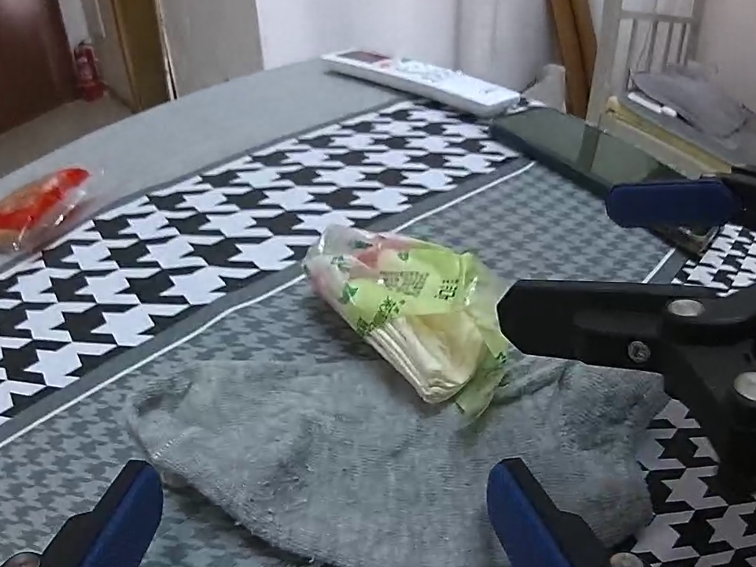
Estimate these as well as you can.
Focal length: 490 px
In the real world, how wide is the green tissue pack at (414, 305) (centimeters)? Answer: 5 cm
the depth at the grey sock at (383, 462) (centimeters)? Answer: 14 cm
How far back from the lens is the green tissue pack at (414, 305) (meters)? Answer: 0.15 m
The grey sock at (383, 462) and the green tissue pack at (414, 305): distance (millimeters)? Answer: 50 mm
